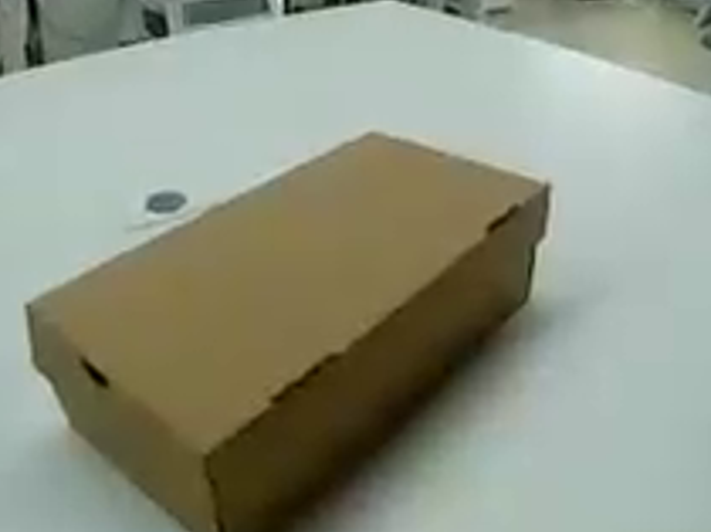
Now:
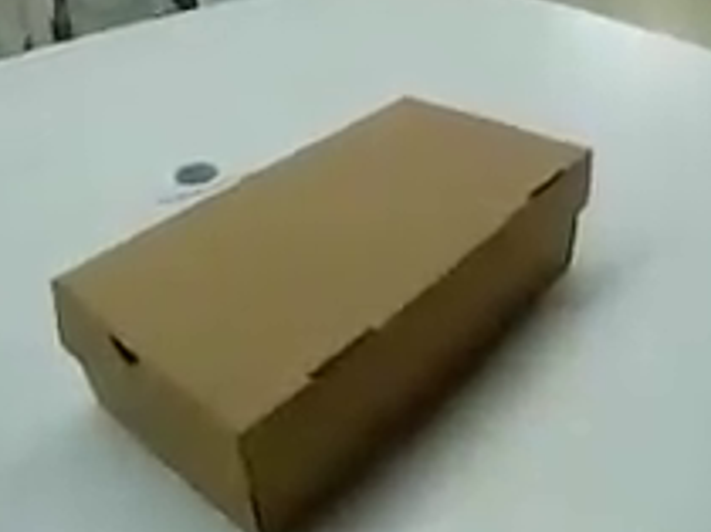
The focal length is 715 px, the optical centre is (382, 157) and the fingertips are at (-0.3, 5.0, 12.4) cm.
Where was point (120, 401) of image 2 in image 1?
[89, 422]
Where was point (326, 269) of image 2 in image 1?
[290, 298]
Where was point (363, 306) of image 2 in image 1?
[325, 333]
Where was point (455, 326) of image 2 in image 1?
[413, 355]
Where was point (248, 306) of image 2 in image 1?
[214, 332]
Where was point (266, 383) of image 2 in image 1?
[229, 407]
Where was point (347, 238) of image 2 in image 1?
[310, 269]
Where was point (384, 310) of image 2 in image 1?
[345, 337]
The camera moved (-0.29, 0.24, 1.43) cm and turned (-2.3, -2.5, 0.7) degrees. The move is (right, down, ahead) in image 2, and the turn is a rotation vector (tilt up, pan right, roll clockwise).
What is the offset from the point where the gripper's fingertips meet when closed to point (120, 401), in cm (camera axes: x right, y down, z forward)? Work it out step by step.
Same point in image 1: (89, 422)
Lens distortion: too large to triangulate
Estimated depth ~ 34.0 cm
Right of the camera ~ -13.7 cm
Down from the camera ~ 12.7 cm
Offset = (right, down, depth) - fingertips = (-13.7, 12.7, 34.0) - (-0.3, 5.0, 12.4) = (-13.4, 7.7, 21.6) cm
Between the fingers? no
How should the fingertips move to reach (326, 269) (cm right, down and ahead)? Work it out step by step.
Same point in image 1: (290, 298)
Lens distortion: small
With the camera's turn undone = (290, 298) rotated by (2.3, 2.5, -0.7) degrees = (324, 269)
Parallax in x = 324 - 326 = -2 px, too small to triangulate
Estimated depth ~ 34.7 cm
Right of the camera = (x - centre x) * depth / focal length = (326 - 382) * 34.7 / 715 = -2.7 cm
Down from the camera = (y - centre y) * depth / focal length = (269 - 157) * 34.7 / 715 = 5.4 cm
Offset = (right, down, depth) - fingertips = (-2.7, 5.4, 34.7) - (-0.3, 5.0, 12.4) = (-2.4, 0.4, 22.3) cm
Between the fingers? no
